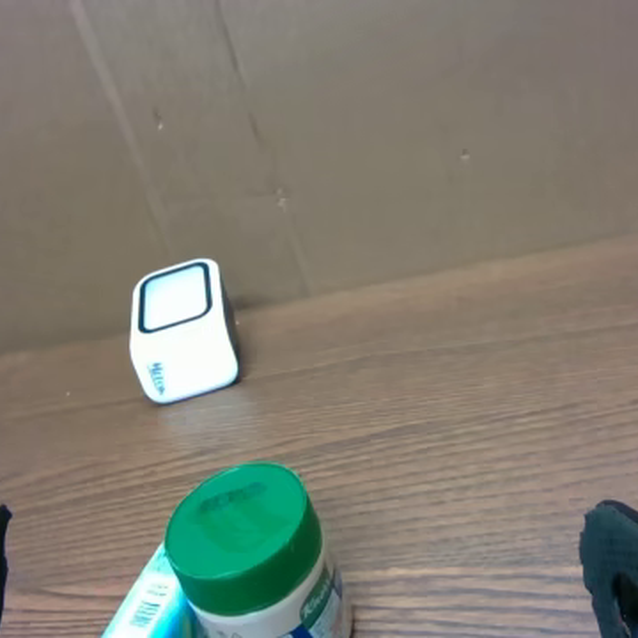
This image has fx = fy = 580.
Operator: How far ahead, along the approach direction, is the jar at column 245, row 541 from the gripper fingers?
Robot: 0.105 meters more.
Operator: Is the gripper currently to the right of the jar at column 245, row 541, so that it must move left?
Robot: Yes.
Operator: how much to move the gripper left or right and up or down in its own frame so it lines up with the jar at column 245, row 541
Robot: The gripper should go 0.027 meters left and 0.112 meters down.
